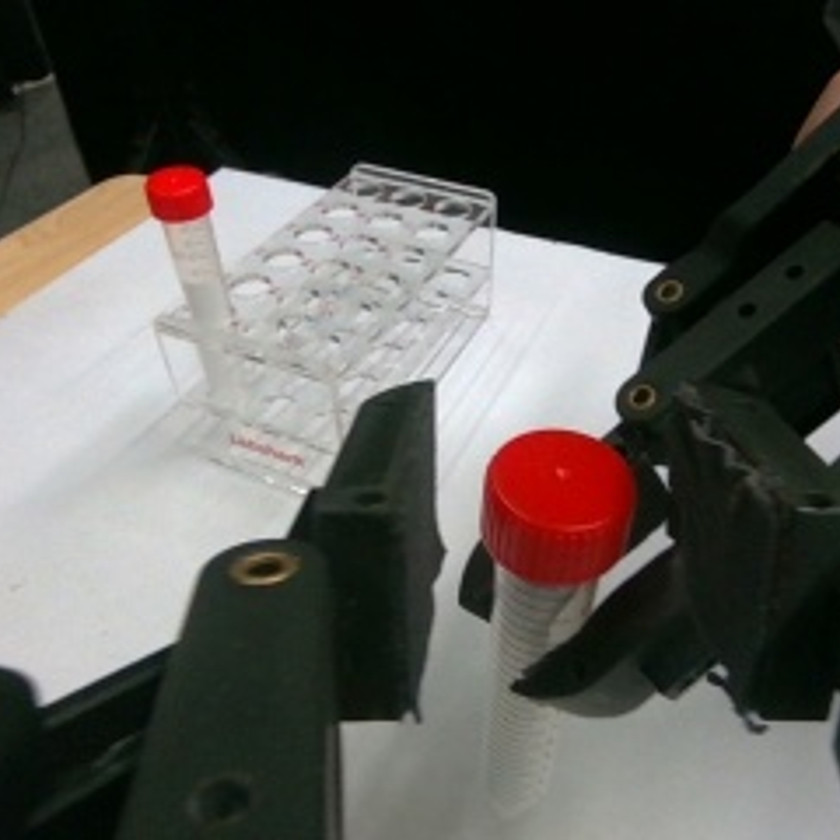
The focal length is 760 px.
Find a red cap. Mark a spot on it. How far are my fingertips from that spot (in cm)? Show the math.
Where the fingertips would meet: pixel (556, 465), depth ~ 11.2 cm
Red cap: pixel (561, 484), depth ~ 9.9 cm
Ahead = object depth - fingertip depth = 9.9 - 11.2 = -1.3 cm
Right of the fingertips ~ -0.1 cm
Down from the fingertips ~ 0.2 cm
Distance = sqrt(ahead**2 + right**2 + down**2) = sqrt((-1.3)**2 + (-0.1)**2 + 0.2**2) = 1.3 cm
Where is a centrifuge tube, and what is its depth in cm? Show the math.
Location: (180, 201)
Edges: (169, 166), (225, 335)
Size in the image = sqrt((225 - 169)**2 + (335 - 166)**2) = 178 px
True size ~ 6.5 cm
Distance = focal length * true size / size in the image = 760 * 6.5 / 178 = 27.8 cm
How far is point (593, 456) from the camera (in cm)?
10.3
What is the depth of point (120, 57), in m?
1.216
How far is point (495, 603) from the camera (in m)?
0.133
